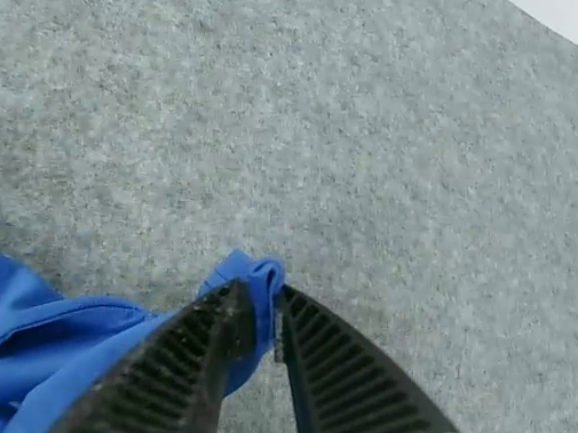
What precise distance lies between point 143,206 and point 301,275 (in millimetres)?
94

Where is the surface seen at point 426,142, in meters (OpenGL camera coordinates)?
(0.093, 0.050, -0.352)

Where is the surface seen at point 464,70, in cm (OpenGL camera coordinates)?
(12.8, 10.7, -38.2)

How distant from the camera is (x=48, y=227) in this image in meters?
0.241

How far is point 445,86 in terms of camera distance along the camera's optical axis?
37.1cm

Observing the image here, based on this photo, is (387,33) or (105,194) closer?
(105,194)

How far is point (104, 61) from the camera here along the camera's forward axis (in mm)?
268

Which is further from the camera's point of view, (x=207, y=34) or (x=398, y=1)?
(x=398, y=1)

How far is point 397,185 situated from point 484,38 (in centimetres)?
15.6

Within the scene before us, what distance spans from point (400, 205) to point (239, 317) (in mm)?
225

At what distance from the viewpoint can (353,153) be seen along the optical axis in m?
0.324

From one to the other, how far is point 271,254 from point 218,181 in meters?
0.050

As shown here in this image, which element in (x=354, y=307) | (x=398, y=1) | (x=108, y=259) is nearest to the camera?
(x=108, y=259)

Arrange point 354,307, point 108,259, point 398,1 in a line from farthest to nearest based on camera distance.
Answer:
point 398,1, point 354,307, point 108,259

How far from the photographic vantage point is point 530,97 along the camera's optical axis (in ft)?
1.338

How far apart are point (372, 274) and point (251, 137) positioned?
10.9cm

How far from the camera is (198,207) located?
27.4cm

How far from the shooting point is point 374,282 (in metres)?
0.311

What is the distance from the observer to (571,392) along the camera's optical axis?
1.193 feet

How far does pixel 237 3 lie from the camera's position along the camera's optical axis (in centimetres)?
31.0

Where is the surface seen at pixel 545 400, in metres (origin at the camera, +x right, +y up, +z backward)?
(0.174, -0.125, -0.352)

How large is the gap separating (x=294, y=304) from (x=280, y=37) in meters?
0.233

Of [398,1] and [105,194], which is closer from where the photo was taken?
[105,194]
